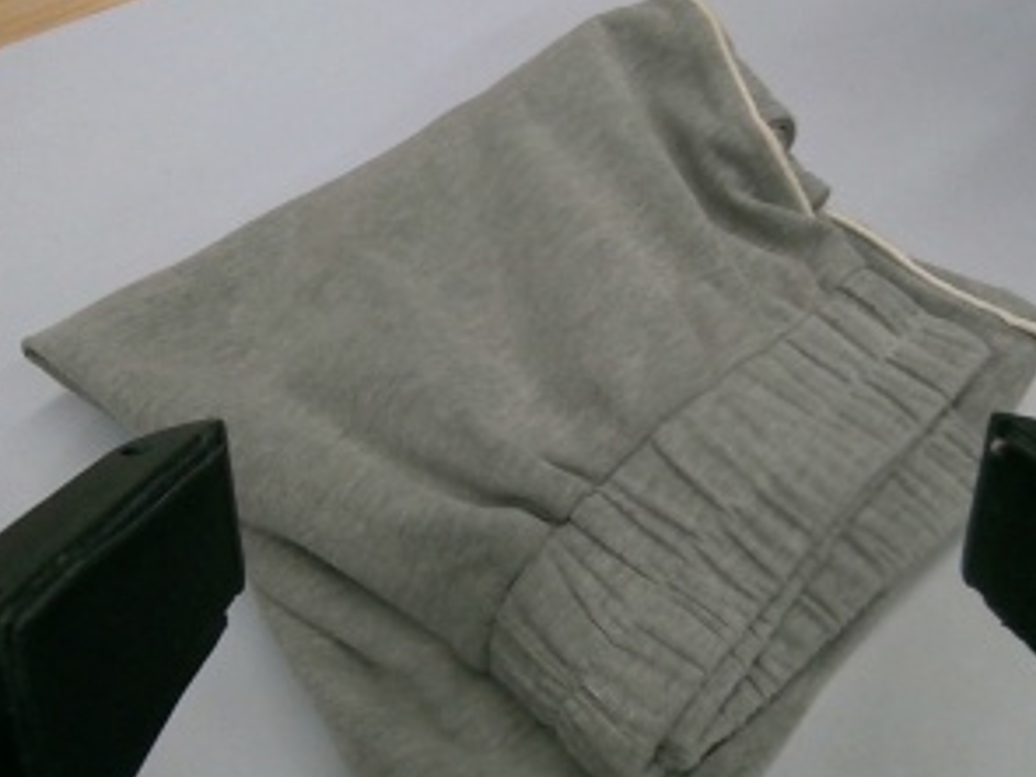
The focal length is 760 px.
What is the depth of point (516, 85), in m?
0.250
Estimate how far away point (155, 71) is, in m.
0.288
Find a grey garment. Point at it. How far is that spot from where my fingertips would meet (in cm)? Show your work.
Where the fingertips would meet: pixel (587, 449), depth ≈ 11.4 cm
Grey garment: pixel (600, 393), depth ≈ 18.1 cm
Forward = object depth − fingertip depth = 18.1 − 11.4 = 6.7 cm
Right of the fingertips ≈ 0.9 cm
Down from the fingertips ≈ -0.9 cm
Distance = √(forward² + right² + down²) = √(6.7² + 0.9² + (-0.9)²) = 6.8 cm
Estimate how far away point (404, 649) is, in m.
0.167
